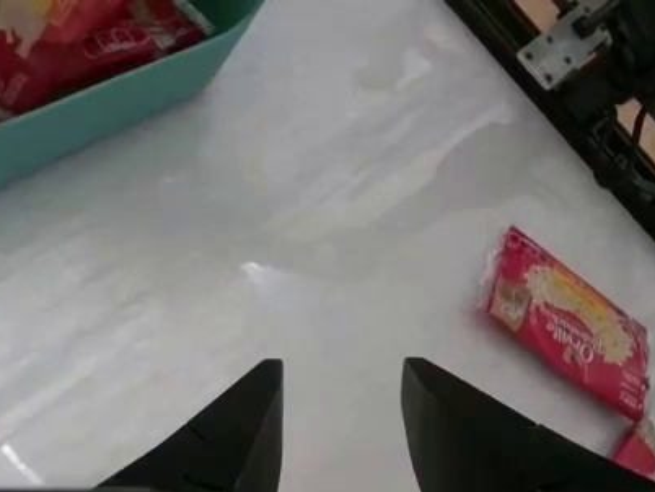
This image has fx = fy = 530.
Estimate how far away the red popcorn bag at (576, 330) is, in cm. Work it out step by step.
Physical size ≈ 16.4 cm
Edge pixels: (492, 264), (647, 386)
Apparent size = √((647 − 492)² + (386 − 264)²) = 197 px
Depth = focal length × physical size / apparent size = 530 × 16.4 / 197 = 44.1 cm
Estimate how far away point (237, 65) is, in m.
0.403
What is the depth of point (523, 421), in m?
0.077
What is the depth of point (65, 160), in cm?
32.0
